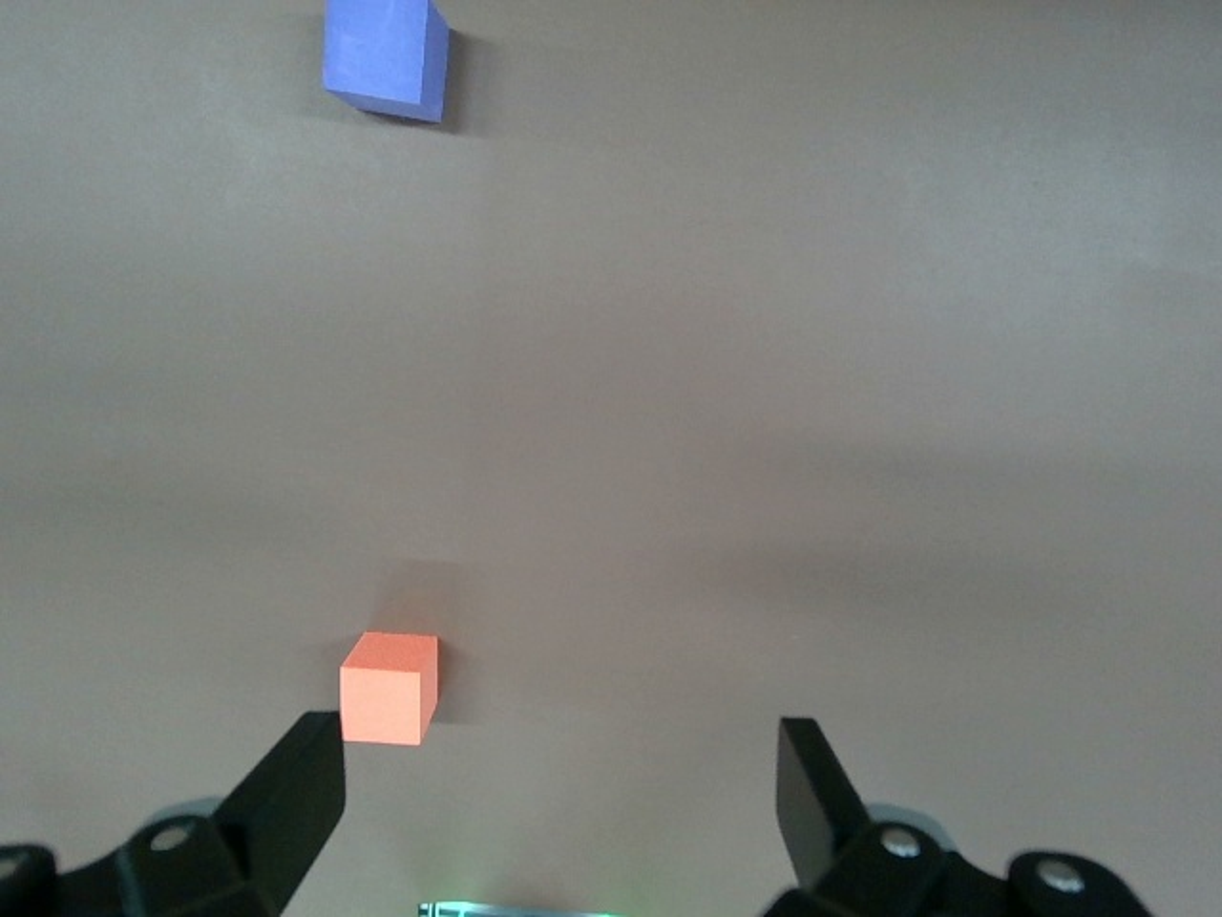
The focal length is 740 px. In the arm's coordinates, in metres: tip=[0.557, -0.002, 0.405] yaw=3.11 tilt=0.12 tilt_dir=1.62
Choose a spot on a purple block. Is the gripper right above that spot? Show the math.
Purple block: pixel (388, 58)
Where the gripper would land: (590, 414)
Gap right in the image ≈ -0.115 m
Gap up in the image ≈ 0.231 m
Image right, in the arm's axes = (cos(yaw), sin(yaw)) = (cos(3.11), sin(3.11)) = (-1.000, 0.032)
Image up, in the arm's axes = (-sin(yaw), cos(yaw)) = (-0.032, -1.000)
Move = gap right * image right + gap up * image up = -0.115 * (-1.000, 0.032) + 0.231 * (-0.032, -1.000) = (0.108, -0.235) m
Goal = tip + move = (0.557, -0.002) + (0.108, -0.235) = (0.665, -0.237) m
Distance to move = sqrt(0.108^2 + (-0.235)^2) = 0.259 m
Lined up (within 0.02 m)? 0.259 >= 0.02, so no
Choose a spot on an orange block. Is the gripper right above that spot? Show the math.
Orange block: pixel (390, 688)
Where the gripper would land: (590, 414)
Gap right in the image ≈ -0.154 m
Gap up in the image ≈ -0.197 m
Image right, in the arm's axes = (cos(yaw), sin(yaw)) = (cos(3.11), sin(3.11)) = (-1.000, 0.032)
Image up, in the arm's axes = (-sin(yaw), cos(yaw)) = (-0.032, -1.000)
Move = gap right * image right + gap up * image up = -0.154 * (-1.000, 0.032) + (-0.197) * (-0.032, -1.000) = (0.160, 0.192) m
Goal = tip + move = (0.557, -0.002) + (0.160, 0.192) = (0.717, 0.190) m
Distance to move = sqrt(0.160^2 + 0.192^2) = 0.250 m
Lined up (within 0.02 m)? 0.250 >= 0.02, so no
